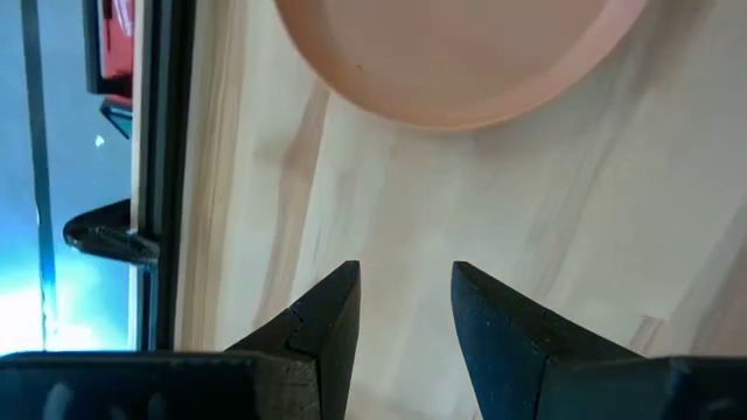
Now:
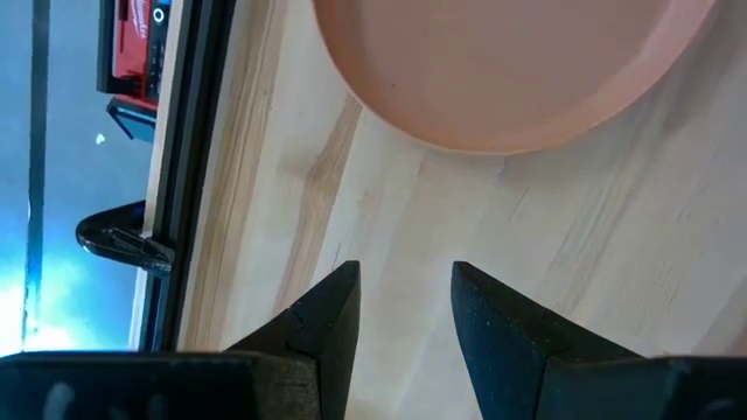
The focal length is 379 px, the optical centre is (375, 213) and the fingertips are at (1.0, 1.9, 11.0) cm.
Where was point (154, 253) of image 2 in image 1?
[140, 248]
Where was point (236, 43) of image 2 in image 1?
[202, 36]
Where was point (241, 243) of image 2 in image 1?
[225, 234]
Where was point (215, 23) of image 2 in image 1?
[178, 19]
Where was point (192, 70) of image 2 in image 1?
[158, 66]
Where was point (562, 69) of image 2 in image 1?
[523, 39]
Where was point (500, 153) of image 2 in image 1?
[469, 127]
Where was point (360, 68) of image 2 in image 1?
[324, 53]
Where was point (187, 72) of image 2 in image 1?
[154, 68]
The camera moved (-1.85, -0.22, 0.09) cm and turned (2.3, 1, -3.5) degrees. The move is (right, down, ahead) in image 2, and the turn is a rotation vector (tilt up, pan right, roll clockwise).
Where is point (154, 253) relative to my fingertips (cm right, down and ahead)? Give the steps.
Match in image 1: (140, 248)
Lens distortion: small
With the camera's turn undone = (140, 248) rotated by (-2.3, -1, 3.5) degrees = (128, 249)
Parallax in x = 128 - 154 = -26 px
Pixels from centre = 128 - 375 = -247 px
Depth = (focal length * move right - pixels from centre * move ahead) / parallax = (379 * (-1.85) - (-247) * 0.09) / (-26) = (-701.15 - (-22.23)) / (-26) = -678.92 / (-26) = 26.1 cm
Right of the camera: about -15.4 cm
Down from the camera: about 2.8 cm
Offset = (right, down, depth) - fingertips = (-15.4, 2.8, 26.1) - (1.0, 1.9, 11.0) = (-16.4, 0.9, 15.1) cm
Between the fingers? no
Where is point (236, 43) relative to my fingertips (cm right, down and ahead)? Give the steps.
Match in image 1: (202, 36)
Lens distortion: small
With the camera's turn undone = (202, 36) rotated by (-2.3, -1, 3.5) degrees = (208, 43)
Parallax in x = 208 - 236 = -28 px
Pixels from centre = 208 - 375 = -167 px
Depth = (focal length * move right - pixels from centre * move ahead) / parallax = (379 * (-1.85) - (-167) * 0.09) / (-28) = (-701.15 - (-15.03)) / (-28) = -686.12 / (-28) = 24.5 cm
Right of the camera: about -9.1 cm
Down from the camera: about -11.1 cm
Offset = (right, down, depth) - fingertips = (-9.1, -11.1, 24.5) - (1.0, 1.9, 11.0) = (-10.1, -13.0, 13.5) cm
Between the fingers? no
